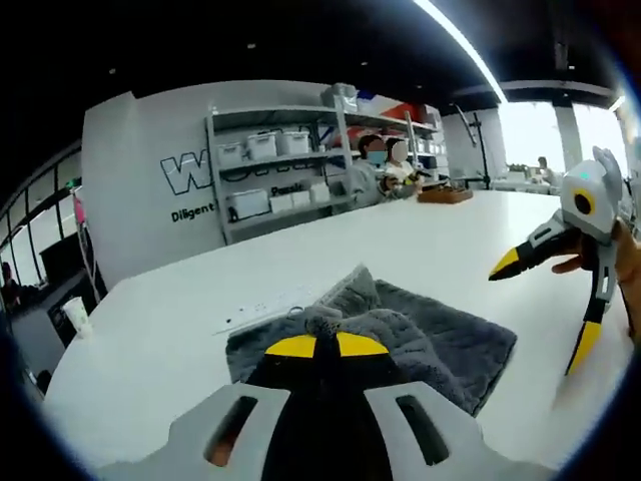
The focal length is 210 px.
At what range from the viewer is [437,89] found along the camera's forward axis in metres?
3.177

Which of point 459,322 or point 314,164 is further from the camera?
point 314,164

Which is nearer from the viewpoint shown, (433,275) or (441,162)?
(433,275)

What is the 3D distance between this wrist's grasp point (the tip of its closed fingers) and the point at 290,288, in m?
0.281

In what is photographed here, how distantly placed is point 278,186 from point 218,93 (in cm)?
153.7

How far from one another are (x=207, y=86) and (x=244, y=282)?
109.57 inches

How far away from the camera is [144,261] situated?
1773 millimetres

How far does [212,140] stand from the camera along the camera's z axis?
61.75 inches

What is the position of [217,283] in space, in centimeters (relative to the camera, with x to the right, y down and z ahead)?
(-25.8, 10.5, 46.4)

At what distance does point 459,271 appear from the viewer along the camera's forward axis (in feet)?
1.091

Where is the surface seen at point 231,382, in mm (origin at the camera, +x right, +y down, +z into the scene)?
(-101, 155, 177)

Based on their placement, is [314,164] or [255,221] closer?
[255,221]

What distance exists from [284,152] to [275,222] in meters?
0.916

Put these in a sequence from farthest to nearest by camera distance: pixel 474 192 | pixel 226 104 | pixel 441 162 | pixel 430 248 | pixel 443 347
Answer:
1. pixel 441 162
2. pixel 226 104
3. pixel 474 192
4. pixel 430 248
5. pixel 443 347

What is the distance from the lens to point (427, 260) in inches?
16.03

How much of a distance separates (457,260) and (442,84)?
4.604m

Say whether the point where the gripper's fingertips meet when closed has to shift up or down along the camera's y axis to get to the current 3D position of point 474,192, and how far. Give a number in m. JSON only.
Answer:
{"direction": "up", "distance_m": 0.400}

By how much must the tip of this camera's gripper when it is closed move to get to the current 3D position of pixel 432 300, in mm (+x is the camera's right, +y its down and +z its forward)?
(143, 28, 119)

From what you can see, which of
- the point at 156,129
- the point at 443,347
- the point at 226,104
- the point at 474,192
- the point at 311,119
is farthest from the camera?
the point at 311,119

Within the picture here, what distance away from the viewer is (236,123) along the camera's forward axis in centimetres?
199.3

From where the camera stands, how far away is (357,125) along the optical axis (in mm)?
3035

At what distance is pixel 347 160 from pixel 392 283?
2258mm

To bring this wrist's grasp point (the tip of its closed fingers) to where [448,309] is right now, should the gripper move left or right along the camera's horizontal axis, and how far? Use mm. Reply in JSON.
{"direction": "right", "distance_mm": 145}

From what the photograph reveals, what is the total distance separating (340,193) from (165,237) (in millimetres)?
2370

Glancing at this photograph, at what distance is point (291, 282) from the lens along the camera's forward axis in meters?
0.421

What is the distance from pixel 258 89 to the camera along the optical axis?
2236 millimetres

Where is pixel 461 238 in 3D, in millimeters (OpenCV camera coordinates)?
(365, -2, 482)
